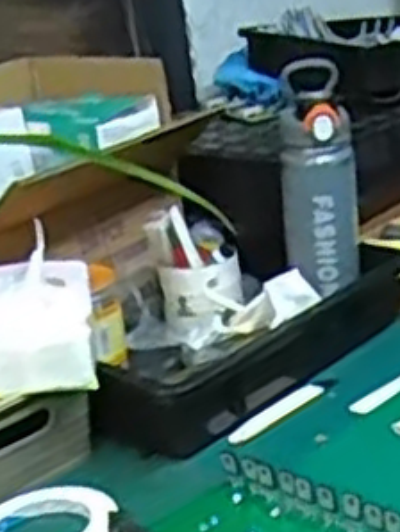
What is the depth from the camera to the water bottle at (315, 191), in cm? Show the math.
Edge pixels: (312, 57), (326, 297)
Physical span across the line of sight ≈ 24.2 cm
Span in pixels = √((326 − 312)² + (297 − 57)²) = 240 px
Focal length ≈ 1120 px
Distance from the camera = focal length × physical span / span in pixels = 1120 × 24.2 / 240 = 112.9 cm
